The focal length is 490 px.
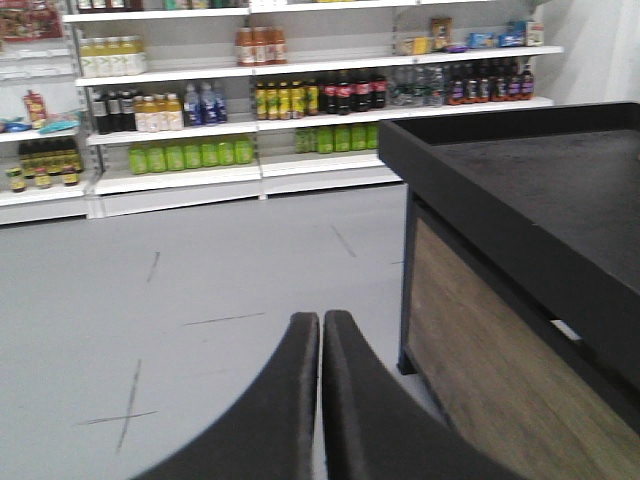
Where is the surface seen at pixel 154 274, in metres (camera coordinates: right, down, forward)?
(-0.690, 0.213, 2.114)

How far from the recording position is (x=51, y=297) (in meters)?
1.974

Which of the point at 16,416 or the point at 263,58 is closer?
the point at 16,416

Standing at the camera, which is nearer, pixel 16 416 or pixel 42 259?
pixel 16 416

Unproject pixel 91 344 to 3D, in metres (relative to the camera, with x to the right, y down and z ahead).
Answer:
(-0.757, 0.404, 1.683)

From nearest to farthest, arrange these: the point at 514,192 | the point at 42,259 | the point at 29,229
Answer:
1. the point at 514,192
2. the point at 42,259
3. the point at 29,229

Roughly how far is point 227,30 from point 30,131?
1184mm

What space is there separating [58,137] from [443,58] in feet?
7.292

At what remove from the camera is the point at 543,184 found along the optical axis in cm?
97.0

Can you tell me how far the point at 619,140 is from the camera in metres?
1.235

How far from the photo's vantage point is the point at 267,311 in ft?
5.963

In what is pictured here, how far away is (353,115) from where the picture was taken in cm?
291.9

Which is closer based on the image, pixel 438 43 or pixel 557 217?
pixel 557 217

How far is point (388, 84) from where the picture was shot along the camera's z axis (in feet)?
10.233

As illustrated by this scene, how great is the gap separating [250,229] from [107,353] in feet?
3.323

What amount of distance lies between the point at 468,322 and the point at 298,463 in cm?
102.6

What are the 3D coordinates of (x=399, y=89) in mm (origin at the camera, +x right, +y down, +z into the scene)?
(516, -847, 3109)

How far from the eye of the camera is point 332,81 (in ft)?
9.639

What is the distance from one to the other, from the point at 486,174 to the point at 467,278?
0.221m

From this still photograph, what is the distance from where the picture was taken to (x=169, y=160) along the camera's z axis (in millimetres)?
2870

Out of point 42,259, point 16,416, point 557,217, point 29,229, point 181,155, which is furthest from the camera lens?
point 181,155

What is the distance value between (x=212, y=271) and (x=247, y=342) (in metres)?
0.540

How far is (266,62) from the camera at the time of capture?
2793 mm
